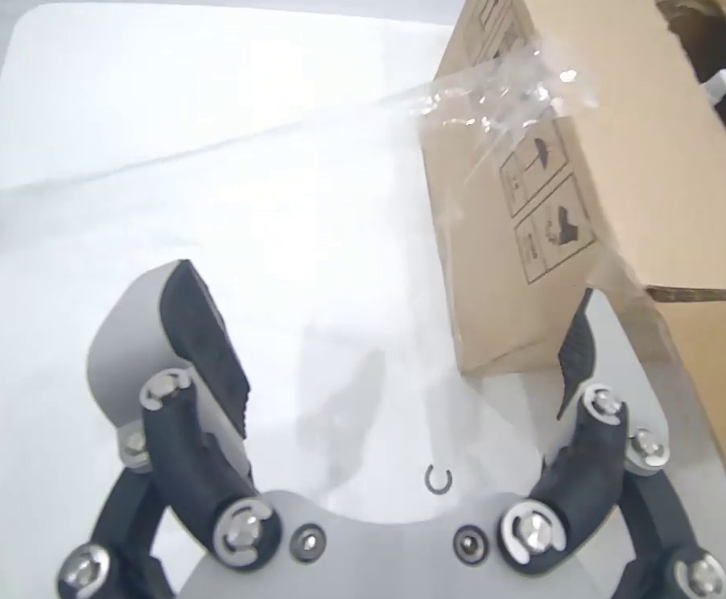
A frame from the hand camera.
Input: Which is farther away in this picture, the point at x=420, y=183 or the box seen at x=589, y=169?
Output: The point at x=420, y=183 is more distant.
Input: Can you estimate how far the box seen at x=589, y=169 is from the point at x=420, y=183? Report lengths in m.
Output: ~0.189 metres
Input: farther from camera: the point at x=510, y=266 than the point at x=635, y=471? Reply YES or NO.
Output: YES
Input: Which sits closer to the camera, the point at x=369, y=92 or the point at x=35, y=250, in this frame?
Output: The point at x=35, y=250.
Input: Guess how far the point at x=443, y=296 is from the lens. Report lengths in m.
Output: I'd say 0.293 metres.
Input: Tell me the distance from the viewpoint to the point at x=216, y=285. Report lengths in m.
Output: It's roughly 0.266 metres from the lens.
